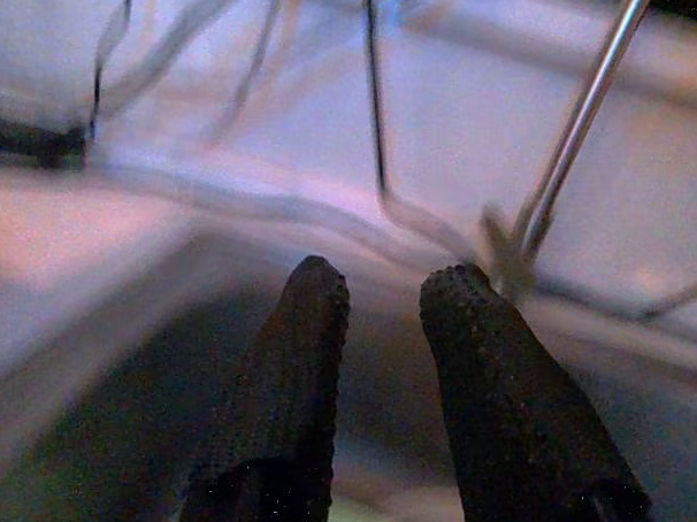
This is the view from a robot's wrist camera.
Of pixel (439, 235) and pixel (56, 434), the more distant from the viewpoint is pixel (439, 235).
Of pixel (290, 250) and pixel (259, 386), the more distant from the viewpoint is pixel (290, 250).
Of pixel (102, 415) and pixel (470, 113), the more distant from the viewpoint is pixel (470, 113).
